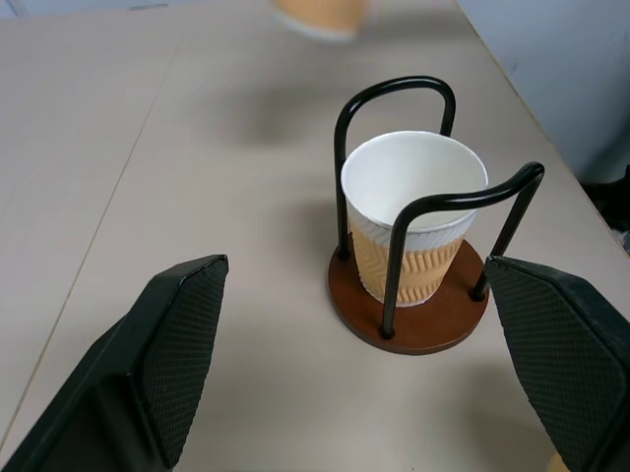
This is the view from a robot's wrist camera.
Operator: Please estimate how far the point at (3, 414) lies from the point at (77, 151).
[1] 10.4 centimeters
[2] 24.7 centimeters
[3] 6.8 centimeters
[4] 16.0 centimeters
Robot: [2]
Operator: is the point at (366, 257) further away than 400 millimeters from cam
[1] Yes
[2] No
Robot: [2]
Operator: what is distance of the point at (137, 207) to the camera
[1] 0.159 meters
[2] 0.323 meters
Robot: [2]
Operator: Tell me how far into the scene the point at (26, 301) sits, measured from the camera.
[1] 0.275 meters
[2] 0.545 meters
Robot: [1]
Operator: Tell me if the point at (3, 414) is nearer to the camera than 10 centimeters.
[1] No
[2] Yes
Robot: [1]
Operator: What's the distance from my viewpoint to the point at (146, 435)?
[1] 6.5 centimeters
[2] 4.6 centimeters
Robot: [1]
